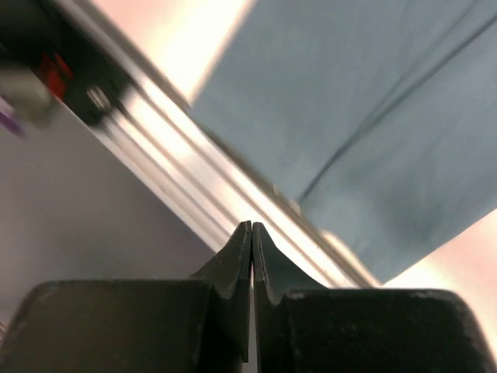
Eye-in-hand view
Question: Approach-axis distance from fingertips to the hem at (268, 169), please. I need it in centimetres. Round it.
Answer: Around 12 centimetres.

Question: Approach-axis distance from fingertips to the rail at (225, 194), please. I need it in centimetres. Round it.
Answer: Around 12 centimetres.

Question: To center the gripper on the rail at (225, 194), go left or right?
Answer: Left.

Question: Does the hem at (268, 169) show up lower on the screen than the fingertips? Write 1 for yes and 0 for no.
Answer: 0.

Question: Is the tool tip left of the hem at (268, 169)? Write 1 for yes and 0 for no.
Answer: 1

